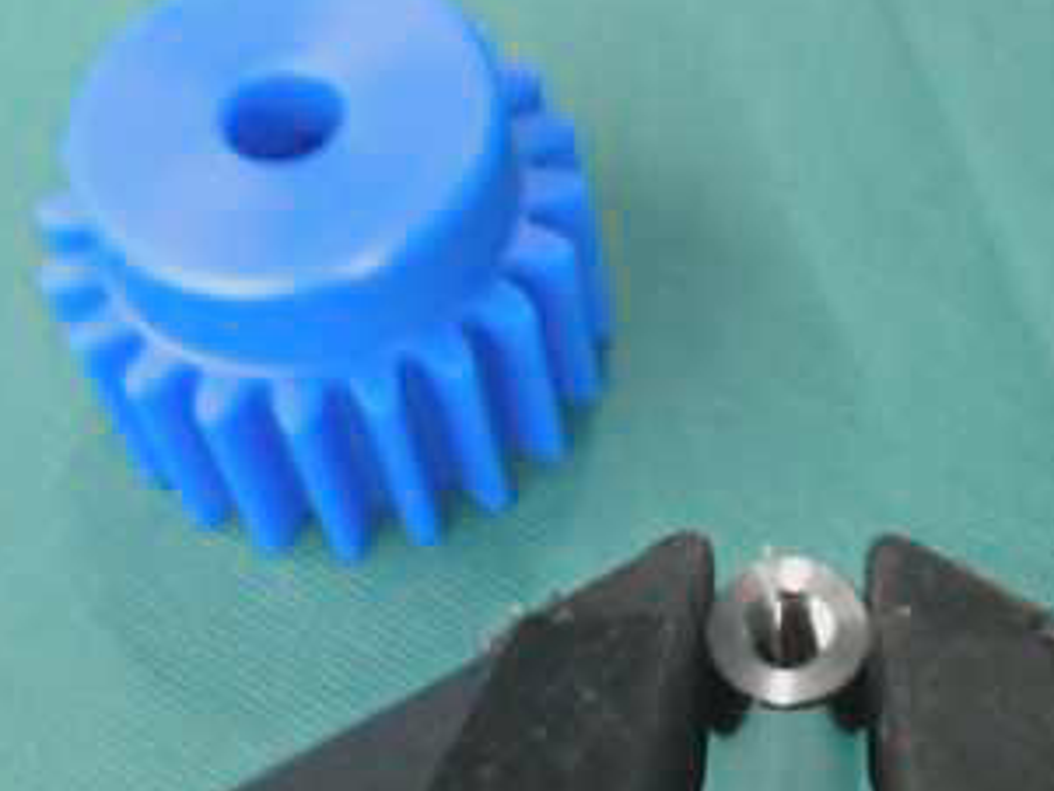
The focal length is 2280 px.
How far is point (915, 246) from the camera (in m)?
0.296
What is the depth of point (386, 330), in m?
0.252
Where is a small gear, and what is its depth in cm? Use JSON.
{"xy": [327, 288], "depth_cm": 24.5}
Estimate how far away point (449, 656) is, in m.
0.270
